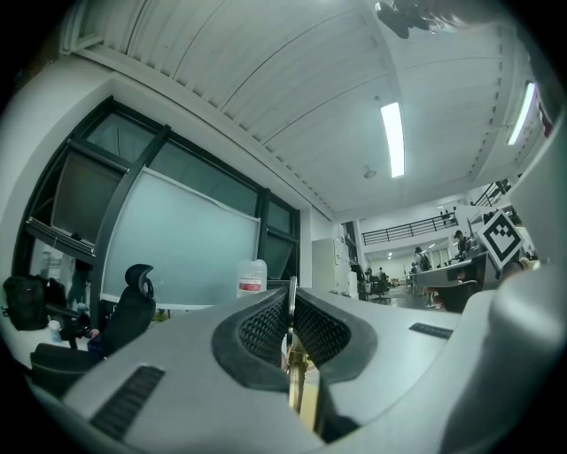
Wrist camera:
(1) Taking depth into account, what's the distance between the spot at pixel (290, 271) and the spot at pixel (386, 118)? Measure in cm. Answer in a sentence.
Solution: The spot at pixel (386, 118) lies at a distance from the spot at pixel (290, 271) of about 252.2 centimetres.
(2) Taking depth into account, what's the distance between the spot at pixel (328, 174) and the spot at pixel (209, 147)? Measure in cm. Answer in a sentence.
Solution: The spot at pixel (209, 147) lies at a distance from the spot at pixel (328, 174) of about 183.7 centimetres.
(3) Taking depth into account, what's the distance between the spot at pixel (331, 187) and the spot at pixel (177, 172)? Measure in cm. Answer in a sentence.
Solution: The spot at pixel (177, 172) lies at a distance from the spot at pixel (331, 187) of about 248.1 centimetres.
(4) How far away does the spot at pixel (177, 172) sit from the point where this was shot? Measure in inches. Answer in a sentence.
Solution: The depth of the spot at pixel (177, 172) is 48.1 inches.
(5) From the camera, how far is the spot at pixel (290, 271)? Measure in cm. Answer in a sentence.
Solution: The spot at pixel (290, 271) lies at roughly 236.2 centimetres from the camera.
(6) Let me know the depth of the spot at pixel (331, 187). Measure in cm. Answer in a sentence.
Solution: The distance between the lens and the spot at pixel (331, 187) is 249.3 centimetres.
